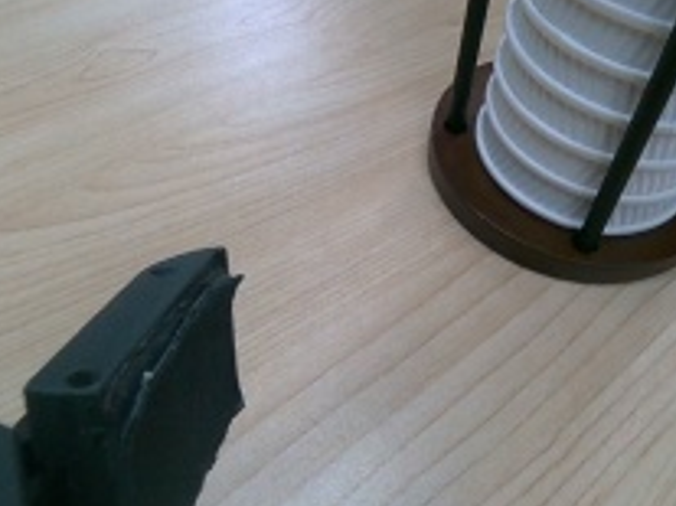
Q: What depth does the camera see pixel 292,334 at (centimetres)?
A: 20.9
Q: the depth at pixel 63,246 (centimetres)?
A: 22.5
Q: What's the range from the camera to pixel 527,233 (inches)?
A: 8.8
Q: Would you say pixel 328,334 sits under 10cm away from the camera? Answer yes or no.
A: no
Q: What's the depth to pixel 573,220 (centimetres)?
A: 22.1
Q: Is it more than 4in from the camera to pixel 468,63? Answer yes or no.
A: yes
